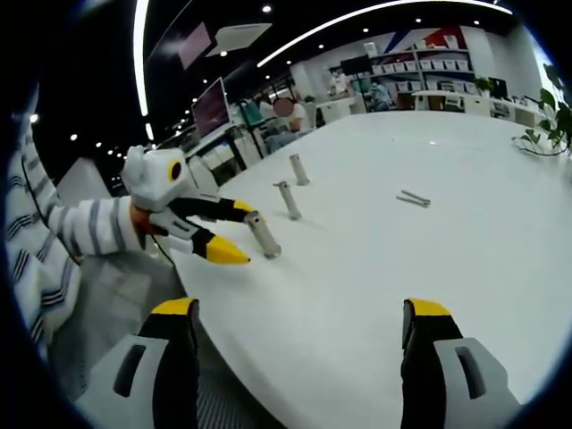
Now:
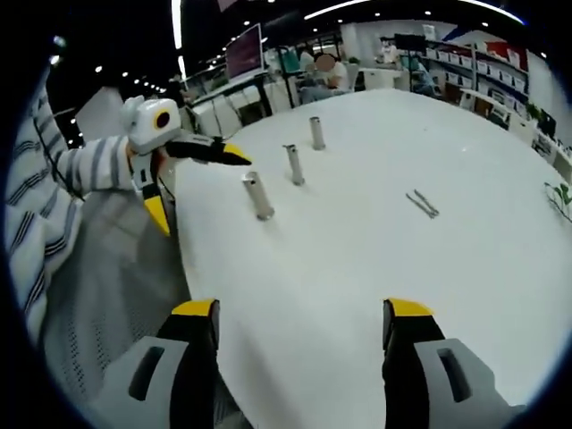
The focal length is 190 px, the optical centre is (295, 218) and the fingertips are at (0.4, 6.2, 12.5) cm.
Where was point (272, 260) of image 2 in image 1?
[292, 291]
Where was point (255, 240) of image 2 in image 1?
[269, 278]
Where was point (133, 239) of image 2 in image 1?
[136, 307]
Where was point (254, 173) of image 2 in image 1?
[256, 212]
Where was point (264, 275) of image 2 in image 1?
[288, 307]
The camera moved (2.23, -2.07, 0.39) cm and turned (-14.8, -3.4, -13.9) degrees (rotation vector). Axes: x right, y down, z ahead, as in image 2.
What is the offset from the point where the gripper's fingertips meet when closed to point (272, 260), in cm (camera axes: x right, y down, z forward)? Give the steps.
In image 1: (292, 291)
Lens distortion: too large to triangulate
Depth ≈ 19.9 cm
Right of the camera = (x - centre x) · depth / focal length = (272 - 295) · 19.9 / 190 = -2.4 cm
Down from the camera = (y - centre y) · depth / focal length = (260 - 218) · 19.9 / 190 = 4.4 cm
From the fingertips = (right, down, depth) - fingertips = (-2.4, 4.4, 19.9) - (0.4, 6.2, 12.5) = (-2.8, -1.8, 7.4) cm
Between the fingers? no
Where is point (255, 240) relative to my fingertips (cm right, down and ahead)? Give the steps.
In image 1: (269, 278)
Lens distortion: small
Without the rotation = (269, 278) rotated by (14.8, 3.4, 13.9) degrees = (274, 221)
Disparity in x = 274 - 255 = 19 px
Pixels from centre = 274 - 295 = -21 px
Depth = (focal length · move right - pixels from centre · move ahead) / disparity = (190 · 2.23 - (-21) · 0.39) / 19 = (423.7 - (-8.19)) / 19 = 431.89 / 19 = 22.7 cm
Right of the camera = (x - centre x) · depth / focal length = (255 - 295) · 22.7 / 190 = -4.8 cm
Down from the camera = (y - centre y) · depth / focal length = (240 - 218) · 22.7 / 190 = 2.6 cm
From the fingertips = (right, down, depth) - fingertips = (-4.8, 2.6, 22.7) - (0.4, 6.2, 12.5) = (-5.2, -3.6, 10.2) cm
Between the fingers? no
